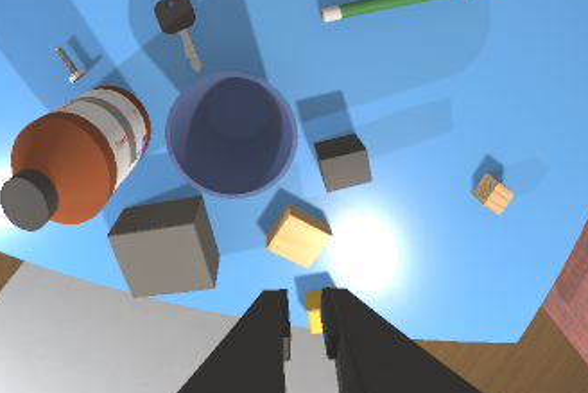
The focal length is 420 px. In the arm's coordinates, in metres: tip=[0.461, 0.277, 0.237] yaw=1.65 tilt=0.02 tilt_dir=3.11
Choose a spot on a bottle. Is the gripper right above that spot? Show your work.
Bottle: pixel (74, 158)
Spot straight below the gripper: (278, 117)
Error right in the picture ≈ -0.112 m
Error up in the picture ≈ -0.001 m
Picture right, in the arm's axes = (cos(yaw), sin(yaw)) = (cos(1.65), sin(1.65)) = (-0.079, 0.997)
Picture up, in the arm's axes = (-sin(yaw), cos(yaw)) = (-0.997, -0.079)
Move = error right · picture right + error up · picture up = -0.112 · (-0.079, 0.997) + (-0.001) · (-0.997, -0.079) = (0.010, -0.112) m
Goal = tip + move = (0.461, 0.277) + (0.010, -0.112) = (0.471, 0.165) m
Distance to move = √(0.010² + (-0.112)²) = 0.112 m
Lined up (within 0.02 m)? 0.112 ≥ 0.02, so no
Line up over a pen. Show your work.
Pen: pixel (398, 0)
Spot straight below the gripper: (278, 117)
Error right in the picture ≈ 0.087 m
Error up in the picture ≈ 0.081 m
Picture right, in the arm's axes = (cos(yaw), sin(yaw)) = (cos(1.65), sin(1.65)) = (-0.079, 0.997)
Picture up, in the arm's axes = (-sin(yaw), cos(yaw)) = (-0.997, -0.079)
Move = error right · picture right + error up · picture up = 0.087 · (-0.079, 0.997) + 0.081 · (-0.997, -0.079) = (-0.088, 0.080) m
Goal = tip + move = (0.461, 0.277) + (-0.088, 0.080) = (0.373, 0.357) m
Distance to move = √((-0.088)² + 0.080²) = 0.119 m
Lined up already (within 0.02 m)? 0.119 ≥ 0.02, so no
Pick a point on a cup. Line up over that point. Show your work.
Cup: pixel (232, 135)
Spot straight below the gripper: (278, 117)
Error right in the picture ≈ -0.035 m
Error up in the picture ≈ -0.021 m
Picture right, in the arm's axes = (cos(yaw), sin(yaw)) = (cos(1.65), sin(1.65)) = (-0.079, 0.997)
Picture up, in the arm's axes = (-sin(yaw), cos(yaw)) = (-0.997, -0.079)
Move = error right · picture right + error up · picture up = -0.035 · (-0.079, 0.997) + (-0.021) · (-0.997, -0.079) = (0.024, -0.033) m
Goal = tip + move = (0.461, 0.277) + (0.024, -0.033) = (0.485, 0.244) m
Distance to move = √(0.024² + (-0.033)²) = 0.041 m
Lined up already (within 0.02 m)? 0.041 ≥ 0.02, so no
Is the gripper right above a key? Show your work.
Key: pixel (178, 22)
Spot straight below the gripper: (278, 117)
Error right in the picture ≈ -0.072 m
Error up in the picture ≈ 0.064 m
Picture right, in the arm's axes = (cos(yaw), sin(yaw)) = (cos(1.65), sin(1.65)) = (-0.079, 0.997)
Picture up, in the arm's axes = (-sin(yaw), cos(yaw)) = (-0.997, -0.079)
Move = error right · picture right + error up · picture up = -0.072 · (-0.079, 0.997) + 0.064 · (-0.997, -0.079) = (-0.058, -0.077) m
Goal = tip + move = (0.461, 0.277) + (-0.058, -0.077) = (0.403, 0.200) m
Distance to move = √((-0.058)² + (-0.077)²) = 0.096 m
Lined up (within 0.02 m)? 0.096 ≥ 0.02, so no
